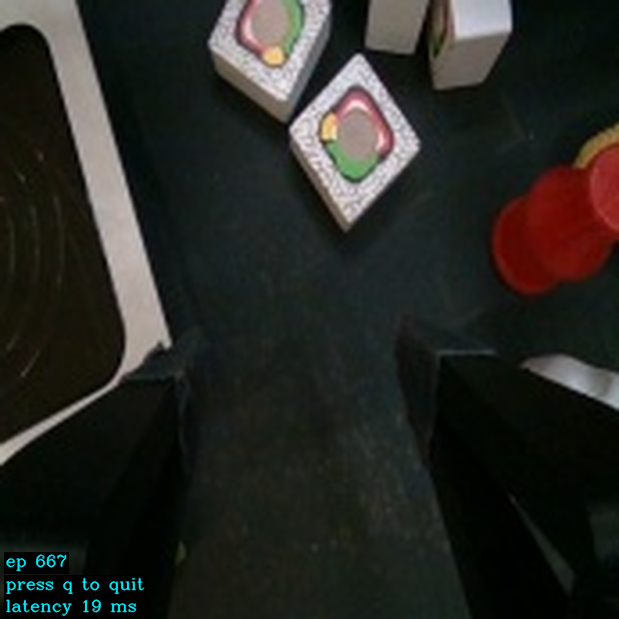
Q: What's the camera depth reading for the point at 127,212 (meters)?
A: 0.207 meters
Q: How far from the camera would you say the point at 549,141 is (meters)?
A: 0.240 meters
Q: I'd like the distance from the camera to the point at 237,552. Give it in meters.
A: 0.224 meters
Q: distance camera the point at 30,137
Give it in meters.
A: 0.212 meters
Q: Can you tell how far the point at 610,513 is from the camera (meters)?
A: 0.074 meters
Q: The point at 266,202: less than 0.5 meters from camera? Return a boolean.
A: True
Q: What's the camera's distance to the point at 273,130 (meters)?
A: 0.242 meters
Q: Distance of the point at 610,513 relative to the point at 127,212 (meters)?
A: 0.176 meters
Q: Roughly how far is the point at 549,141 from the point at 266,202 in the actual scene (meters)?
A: 0.120 meters
